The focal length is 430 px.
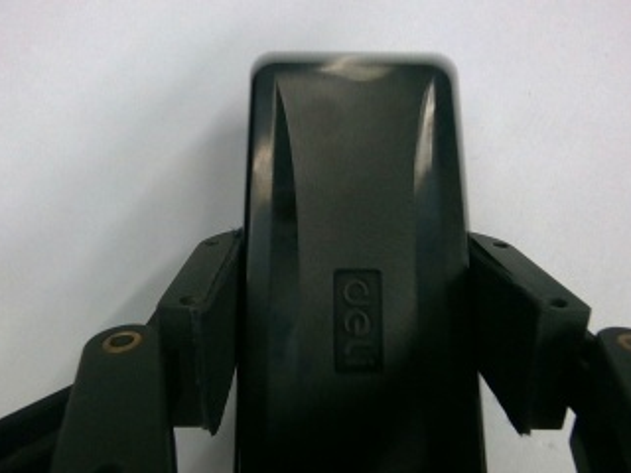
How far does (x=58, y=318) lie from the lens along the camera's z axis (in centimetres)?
11.7

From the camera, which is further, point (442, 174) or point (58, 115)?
point (58, 115)

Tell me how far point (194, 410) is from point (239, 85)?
104mm

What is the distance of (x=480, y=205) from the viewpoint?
0.421 feet

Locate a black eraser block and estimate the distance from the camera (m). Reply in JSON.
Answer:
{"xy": [353, 286], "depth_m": 0.078}

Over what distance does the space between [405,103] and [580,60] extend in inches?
3.82

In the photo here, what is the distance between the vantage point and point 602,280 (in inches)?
4.84

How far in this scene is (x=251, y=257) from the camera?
0.080 meters

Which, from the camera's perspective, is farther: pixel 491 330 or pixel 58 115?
pixel 58 115

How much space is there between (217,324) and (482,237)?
0.056m

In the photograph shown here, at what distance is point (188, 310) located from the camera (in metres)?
0.063

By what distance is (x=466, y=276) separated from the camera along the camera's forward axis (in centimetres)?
7.9

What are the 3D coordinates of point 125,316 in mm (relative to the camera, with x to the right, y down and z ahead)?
(-53, 22, 117)

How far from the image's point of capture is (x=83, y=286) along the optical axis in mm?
119

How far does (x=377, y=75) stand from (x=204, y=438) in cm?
9.1

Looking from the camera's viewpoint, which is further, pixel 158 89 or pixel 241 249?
pixel 158 89

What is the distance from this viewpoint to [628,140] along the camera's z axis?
13.6cm

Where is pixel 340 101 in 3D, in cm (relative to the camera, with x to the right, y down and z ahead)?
(0.5, -2.7, 8.7)
